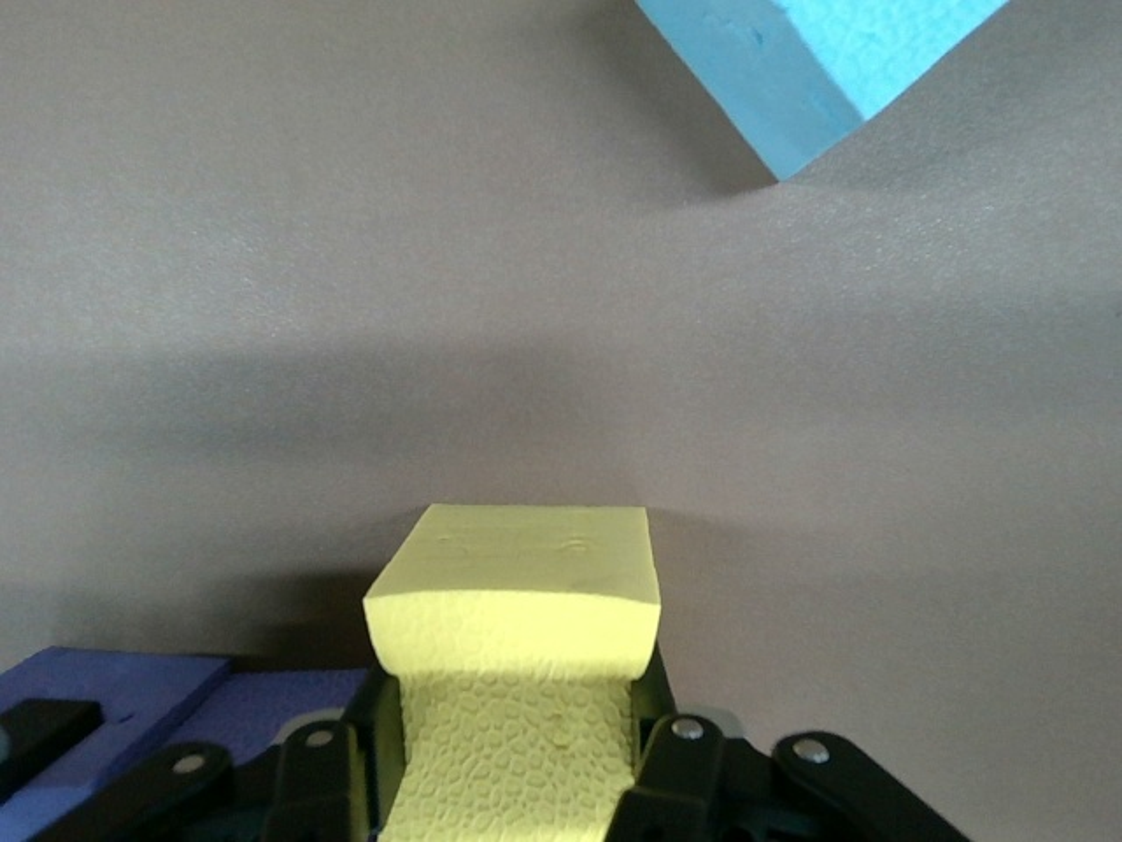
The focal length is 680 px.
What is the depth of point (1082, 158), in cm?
16.7
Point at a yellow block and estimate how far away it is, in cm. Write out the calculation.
Pixel: (512, 614)
Edge pixels: (397, 673), (640, 673)
Apparent span = 640 - 397 = 243 px
Physical span ~ 4.9 cm
Distance from the camera = focal length * physical span / apparent span = 680 * 4.9 / 243 = 13.7 cm
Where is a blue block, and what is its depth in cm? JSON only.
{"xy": [800, 71], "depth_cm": 12.0}
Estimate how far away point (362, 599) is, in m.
0.200
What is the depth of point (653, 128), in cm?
17.3
